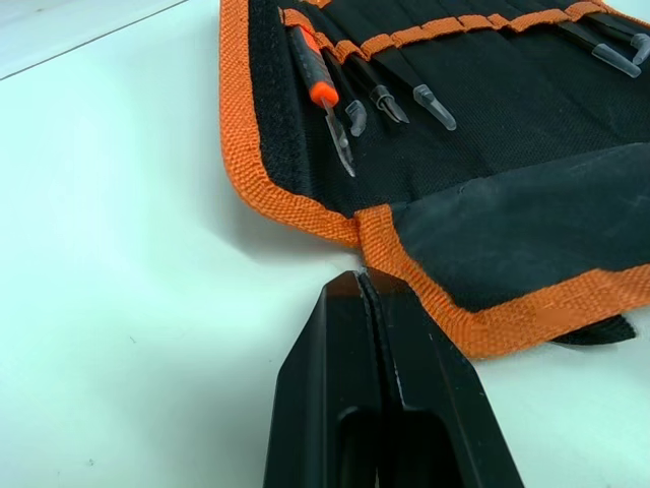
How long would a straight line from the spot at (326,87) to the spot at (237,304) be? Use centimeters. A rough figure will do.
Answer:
~8 cm
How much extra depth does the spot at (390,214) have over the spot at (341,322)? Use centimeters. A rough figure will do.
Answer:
~4 cm
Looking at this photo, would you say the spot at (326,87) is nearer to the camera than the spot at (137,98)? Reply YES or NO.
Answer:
YES
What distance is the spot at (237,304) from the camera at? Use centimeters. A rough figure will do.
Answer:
~10 cm
